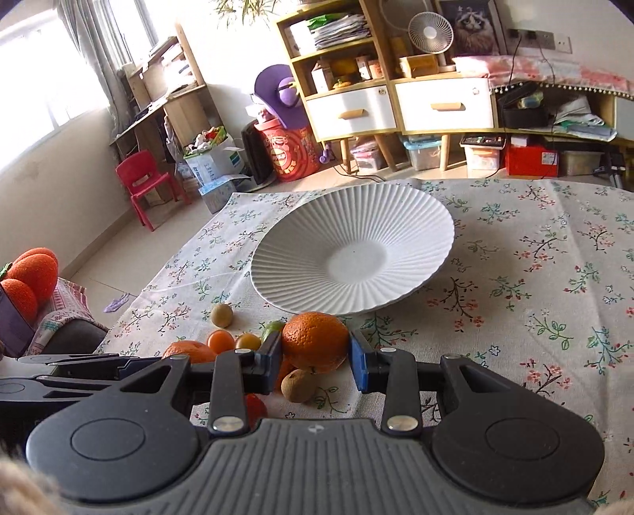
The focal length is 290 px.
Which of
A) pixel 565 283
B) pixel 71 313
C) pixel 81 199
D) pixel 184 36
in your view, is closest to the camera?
pixel 565 283

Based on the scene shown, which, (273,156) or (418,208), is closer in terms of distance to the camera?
(418,208)

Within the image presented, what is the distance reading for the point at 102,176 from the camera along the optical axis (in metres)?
1.878

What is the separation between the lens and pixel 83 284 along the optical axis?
1.512m

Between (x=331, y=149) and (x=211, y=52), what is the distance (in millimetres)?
1006

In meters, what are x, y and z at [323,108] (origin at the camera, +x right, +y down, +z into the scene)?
(0.039, -0.668, 1.101)

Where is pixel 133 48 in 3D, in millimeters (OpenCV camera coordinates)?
(-1459, -1776, 1531)

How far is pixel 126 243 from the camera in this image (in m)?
1.732

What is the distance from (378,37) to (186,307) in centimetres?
108.9

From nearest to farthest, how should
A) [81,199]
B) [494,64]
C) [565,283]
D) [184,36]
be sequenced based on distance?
[565,283] < [494,64] < [184,36] < [81,199]

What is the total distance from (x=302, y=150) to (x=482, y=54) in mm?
988

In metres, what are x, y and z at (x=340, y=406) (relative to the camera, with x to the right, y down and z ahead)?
(0.020, 0.102, 0.201)

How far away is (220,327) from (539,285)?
1.073 ft

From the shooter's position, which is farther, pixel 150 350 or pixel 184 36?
pixel 184 36

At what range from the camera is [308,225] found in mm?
356

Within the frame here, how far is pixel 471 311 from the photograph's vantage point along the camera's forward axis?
0.221 meters

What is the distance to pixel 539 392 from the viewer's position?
5.77 inches

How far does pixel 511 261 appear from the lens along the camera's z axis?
243 millimetres

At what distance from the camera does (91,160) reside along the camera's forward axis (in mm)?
1766

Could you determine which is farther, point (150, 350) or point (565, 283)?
point (150, 350)

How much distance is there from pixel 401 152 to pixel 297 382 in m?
1.234

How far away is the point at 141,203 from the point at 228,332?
2.394m

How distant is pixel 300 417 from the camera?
206 millimetres
